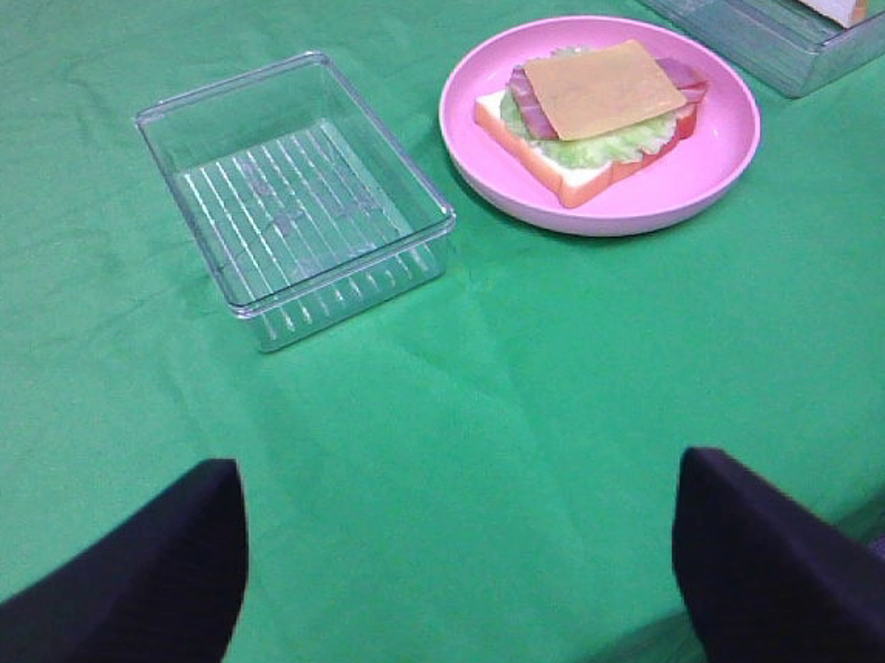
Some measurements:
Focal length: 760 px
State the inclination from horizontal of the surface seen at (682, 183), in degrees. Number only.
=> 6
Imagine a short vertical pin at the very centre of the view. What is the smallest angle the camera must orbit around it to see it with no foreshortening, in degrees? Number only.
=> 54
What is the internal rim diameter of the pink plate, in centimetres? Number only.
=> 20.0
